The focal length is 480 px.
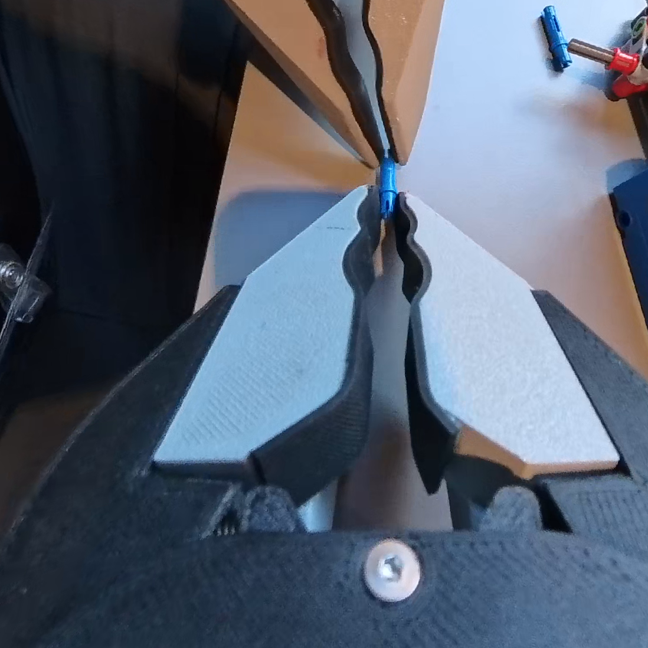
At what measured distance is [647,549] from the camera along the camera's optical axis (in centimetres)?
5.6

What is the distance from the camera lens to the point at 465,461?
2.78 inches

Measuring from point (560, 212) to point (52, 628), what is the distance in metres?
0.157

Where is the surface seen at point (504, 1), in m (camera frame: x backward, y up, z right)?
(-0.154, 0.122, 0.069)

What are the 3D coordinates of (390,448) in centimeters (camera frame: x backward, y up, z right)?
(-14.5, -3.4, 2.1)

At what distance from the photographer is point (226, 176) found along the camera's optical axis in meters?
0.148

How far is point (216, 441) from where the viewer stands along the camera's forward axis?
2.88 inches

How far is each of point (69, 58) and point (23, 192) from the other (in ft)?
0.259

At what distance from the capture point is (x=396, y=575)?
57mm

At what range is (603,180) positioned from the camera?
151 millimetres

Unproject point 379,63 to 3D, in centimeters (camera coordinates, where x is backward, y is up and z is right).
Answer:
(-11.4, 6.9, 1.5)

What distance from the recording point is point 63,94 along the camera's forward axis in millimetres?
250

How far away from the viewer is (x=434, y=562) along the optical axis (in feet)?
0.179

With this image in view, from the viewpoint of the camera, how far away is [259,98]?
0.492 feet

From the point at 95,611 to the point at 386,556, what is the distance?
0.095ft

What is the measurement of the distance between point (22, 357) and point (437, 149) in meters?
0.209
